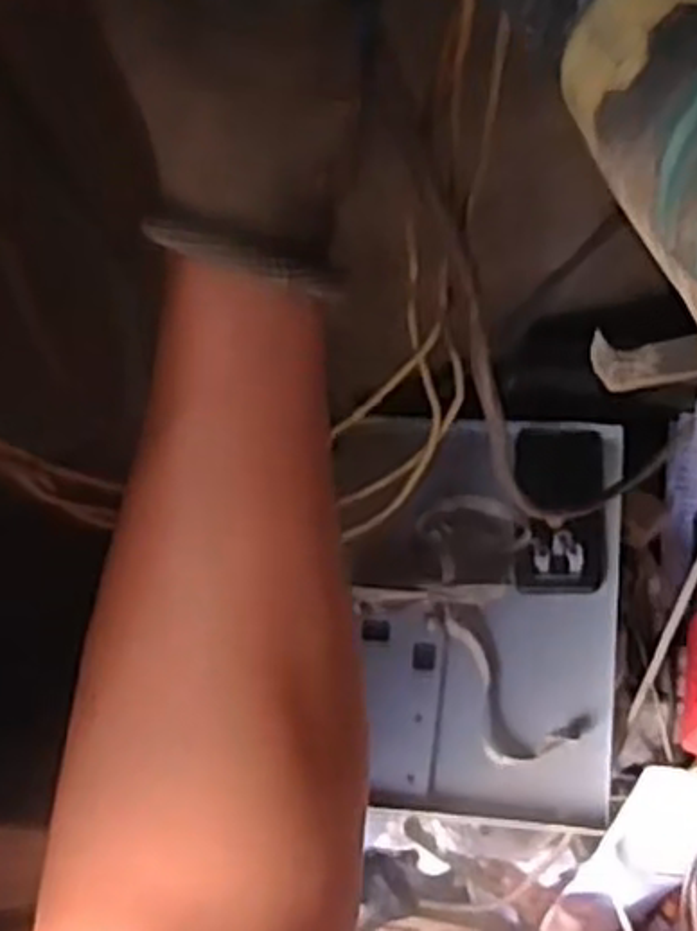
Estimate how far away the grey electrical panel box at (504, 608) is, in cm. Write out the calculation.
Opposite edges: (476, 420), (476, 814)
Actual span ≈ 33.0 cm
Span in the image = 814 − 420 = 394 px
Focal length ≈ 1140 px
Depth = focal length × actual span / span in the image = 1140 × 33.0 / 394 = 95.5 cm
